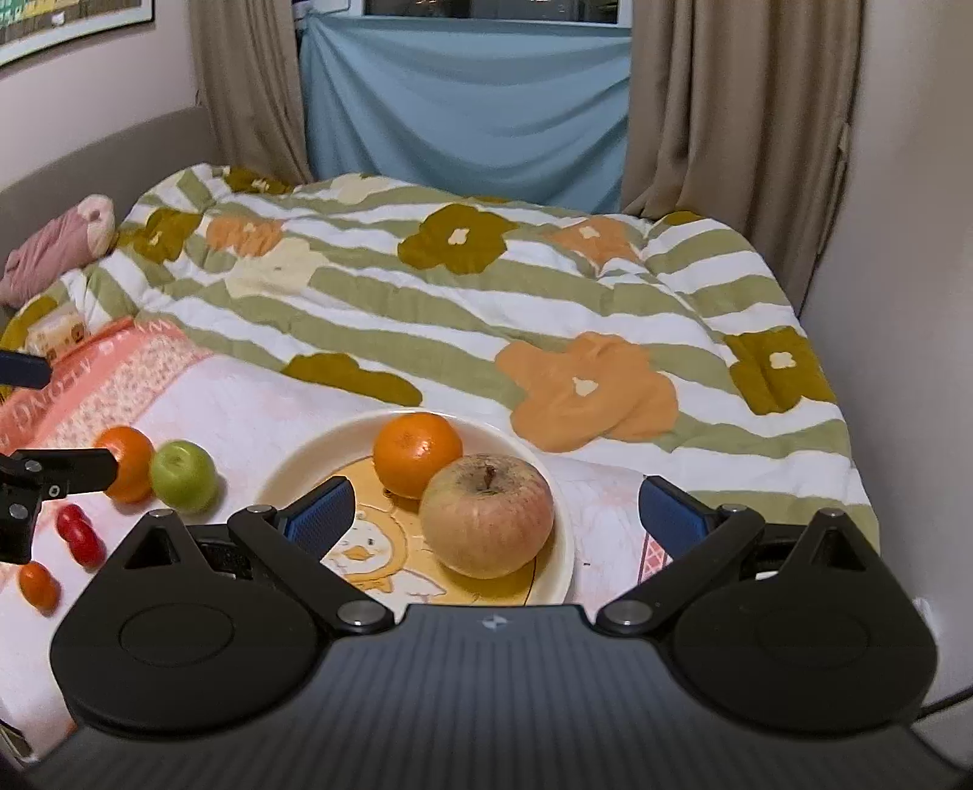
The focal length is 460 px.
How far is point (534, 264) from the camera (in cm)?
81.8
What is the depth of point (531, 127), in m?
1.27
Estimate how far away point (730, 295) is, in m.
0.84
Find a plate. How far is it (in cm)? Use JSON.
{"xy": [383, 555], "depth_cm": 26.0}
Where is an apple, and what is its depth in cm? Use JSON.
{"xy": [484, 508], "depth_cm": 22.1}
